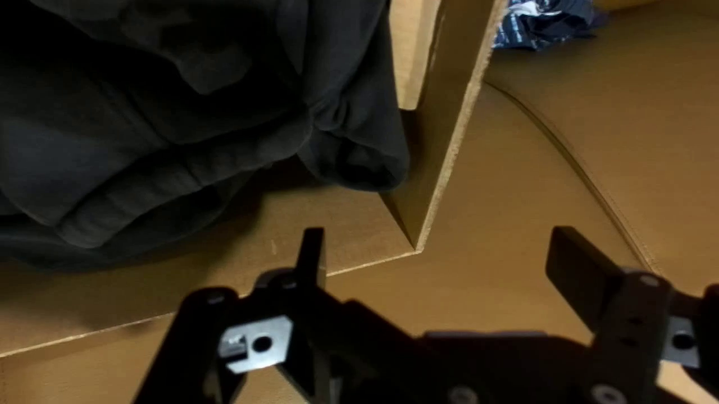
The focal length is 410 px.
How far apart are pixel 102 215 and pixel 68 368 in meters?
0.169

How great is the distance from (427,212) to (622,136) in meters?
0.369

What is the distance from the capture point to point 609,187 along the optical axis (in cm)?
47.0

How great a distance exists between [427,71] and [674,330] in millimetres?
192

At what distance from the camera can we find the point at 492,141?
496 mm

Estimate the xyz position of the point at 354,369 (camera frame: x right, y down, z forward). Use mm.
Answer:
(-2, 38, 94)

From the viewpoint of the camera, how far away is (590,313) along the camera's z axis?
13.4cm

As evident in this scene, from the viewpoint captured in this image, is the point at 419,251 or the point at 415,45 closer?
the point at 415,45

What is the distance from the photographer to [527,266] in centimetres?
40.7

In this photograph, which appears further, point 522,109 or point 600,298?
point 522,109

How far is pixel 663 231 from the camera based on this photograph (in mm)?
443

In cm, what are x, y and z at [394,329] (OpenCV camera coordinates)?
(0.7, 2.8, 9.0)

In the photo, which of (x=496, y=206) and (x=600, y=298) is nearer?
(x=600, y=298)

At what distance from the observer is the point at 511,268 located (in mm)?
404

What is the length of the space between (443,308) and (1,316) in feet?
1.053

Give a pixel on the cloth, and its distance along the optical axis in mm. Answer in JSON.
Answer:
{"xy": [196, 129], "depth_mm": 178}

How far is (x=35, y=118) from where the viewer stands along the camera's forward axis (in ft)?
0.524

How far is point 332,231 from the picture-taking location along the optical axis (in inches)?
13.31
